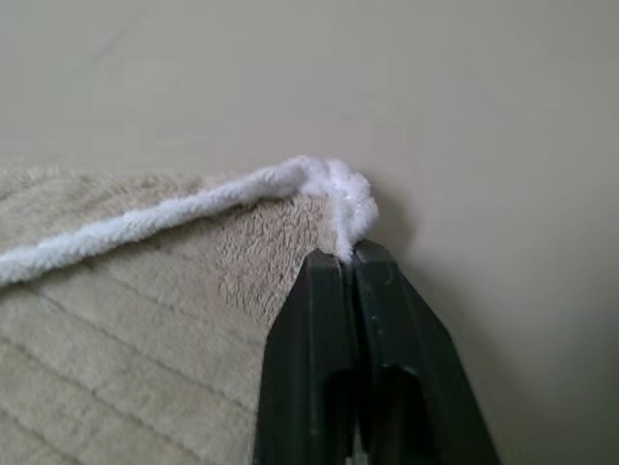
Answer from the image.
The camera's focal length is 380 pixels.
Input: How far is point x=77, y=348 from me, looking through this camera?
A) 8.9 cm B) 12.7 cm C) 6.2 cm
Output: A) 8.9 cm
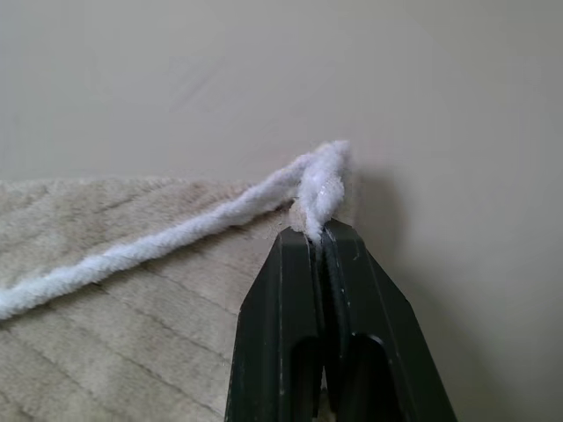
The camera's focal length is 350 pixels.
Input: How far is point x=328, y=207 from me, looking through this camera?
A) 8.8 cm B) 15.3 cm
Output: A) 8.8 cm
